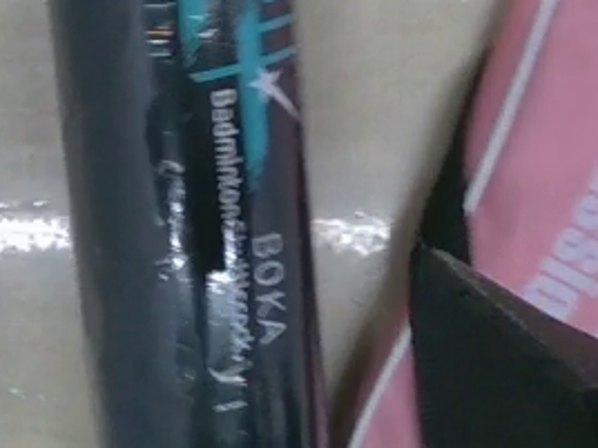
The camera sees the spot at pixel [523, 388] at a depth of 0.103 meters.
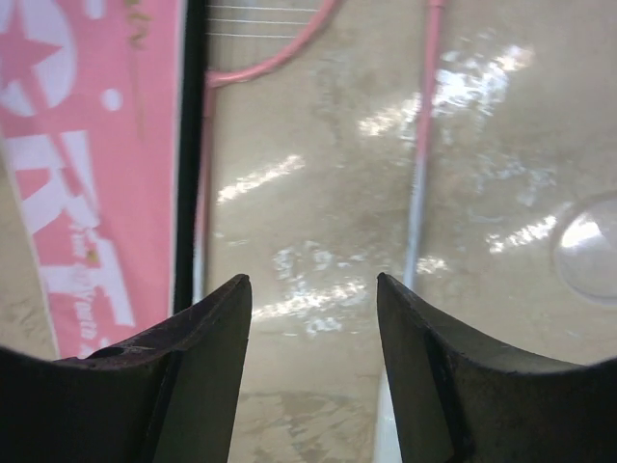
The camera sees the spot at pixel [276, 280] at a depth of 0.296 meters.
